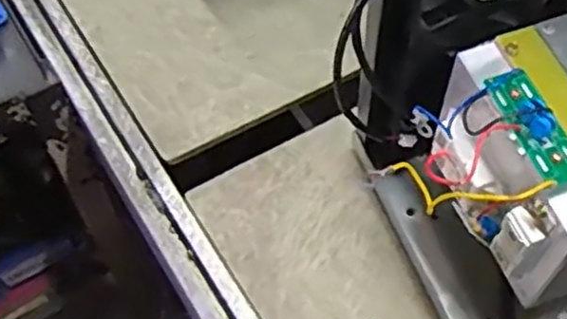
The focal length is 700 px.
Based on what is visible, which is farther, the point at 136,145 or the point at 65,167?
the point at 65,167

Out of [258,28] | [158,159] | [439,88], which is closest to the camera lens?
[439,88]

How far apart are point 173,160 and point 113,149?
5.8 cm

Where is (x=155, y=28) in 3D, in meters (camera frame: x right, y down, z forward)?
(-0.131, -0.135, 0.748)

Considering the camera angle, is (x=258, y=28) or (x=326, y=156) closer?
(x=326, y=156)

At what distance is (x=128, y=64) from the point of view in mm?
722

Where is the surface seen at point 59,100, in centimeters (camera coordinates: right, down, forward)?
(-21.3, -5.6, 70.0)

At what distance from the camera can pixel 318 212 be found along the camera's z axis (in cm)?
62.6

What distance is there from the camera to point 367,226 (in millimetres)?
619

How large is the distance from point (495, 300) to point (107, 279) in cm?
63.0

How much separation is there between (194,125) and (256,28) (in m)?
0.138

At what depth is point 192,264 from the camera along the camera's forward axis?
61.7 cm

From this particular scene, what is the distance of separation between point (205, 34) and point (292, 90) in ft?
0.376

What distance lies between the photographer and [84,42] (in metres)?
0.742

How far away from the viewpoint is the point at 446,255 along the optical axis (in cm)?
60.0

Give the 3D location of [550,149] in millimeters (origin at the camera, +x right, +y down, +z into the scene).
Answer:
(171, -6, 432)

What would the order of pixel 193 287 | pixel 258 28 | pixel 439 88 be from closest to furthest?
pixel 439 88, pixel 193 287, pixel 258 28

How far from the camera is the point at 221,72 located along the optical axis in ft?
2.342

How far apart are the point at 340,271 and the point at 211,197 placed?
0.136m

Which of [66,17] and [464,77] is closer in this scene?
[464,77]

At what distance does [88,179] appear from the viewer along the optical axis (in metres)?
0.833

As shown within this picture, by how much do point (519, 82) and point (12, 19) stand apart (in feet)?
1.702

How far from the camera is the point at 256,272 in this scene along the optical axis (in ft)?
1.957
